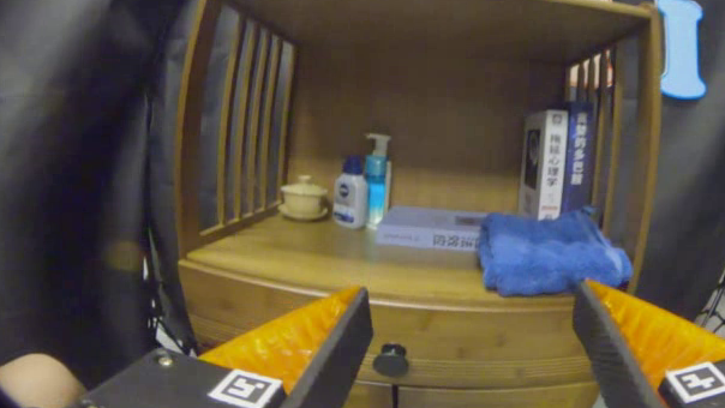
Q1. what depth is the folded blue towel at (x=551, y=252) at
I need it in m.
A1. 0.403 meters

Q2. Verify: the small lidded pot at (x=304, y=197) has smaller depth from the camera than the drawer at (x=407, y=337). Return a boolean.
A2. false

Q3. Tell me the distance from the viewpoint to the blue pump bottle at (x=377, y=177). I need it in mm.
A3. 695 millimeters

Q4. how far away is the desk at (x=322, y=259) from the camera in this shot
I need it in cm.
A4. 52.7 centimeters

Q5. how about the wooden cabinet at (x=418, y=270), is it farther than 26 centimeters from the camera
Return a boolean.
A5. true

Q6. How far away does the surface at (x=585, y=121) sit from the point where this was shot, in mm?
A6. 510 millimeters

